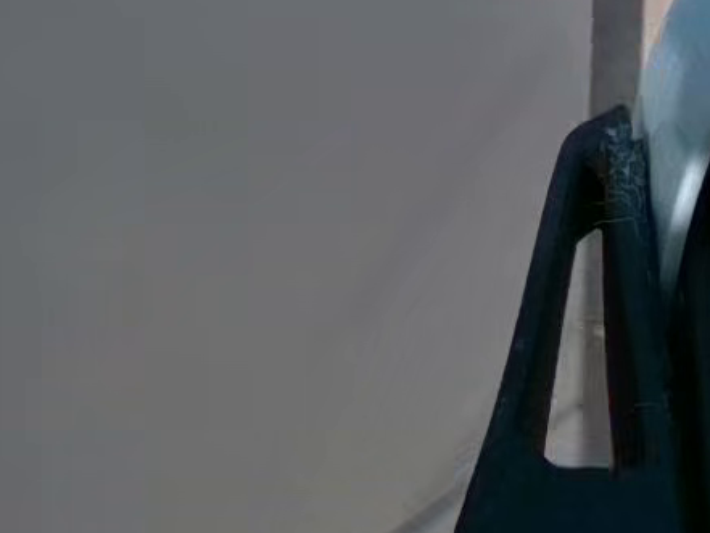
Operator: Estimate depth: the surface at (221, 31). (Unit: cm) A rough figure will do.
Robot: Roughly 24 cm
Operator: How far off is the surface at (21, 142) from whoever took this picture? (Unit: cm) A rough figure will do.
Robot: Roughly 20 cm
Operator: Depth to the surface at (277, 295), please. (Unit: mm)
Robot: Roughly 273 mm
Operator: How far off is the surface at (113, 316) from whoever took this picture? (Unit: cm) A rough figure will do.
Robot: Roughly 23 cm
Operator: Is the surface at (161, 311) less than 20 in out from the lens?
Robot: Yes
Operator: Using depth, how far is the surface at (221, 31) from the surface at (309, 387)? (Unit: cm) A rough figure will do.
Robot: Roughly 10 cm
